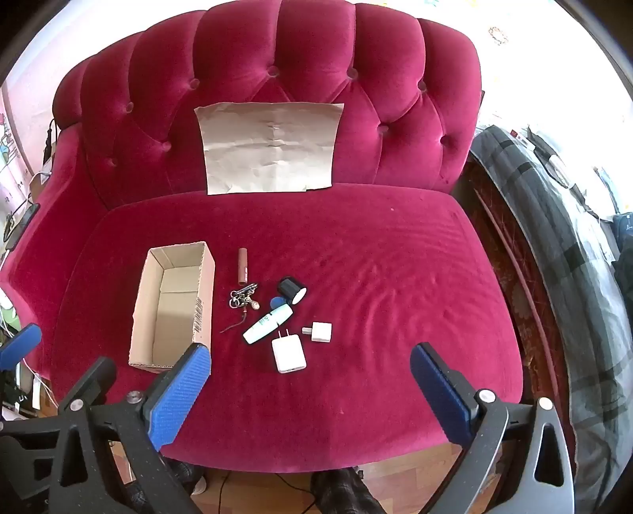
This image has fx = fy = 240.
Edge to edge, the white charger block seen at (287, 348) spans 4.3 centimeters.
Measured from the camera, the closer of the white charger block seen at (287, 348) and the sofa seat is the white charger block.
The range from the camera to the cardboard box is 38.1 centimeters.
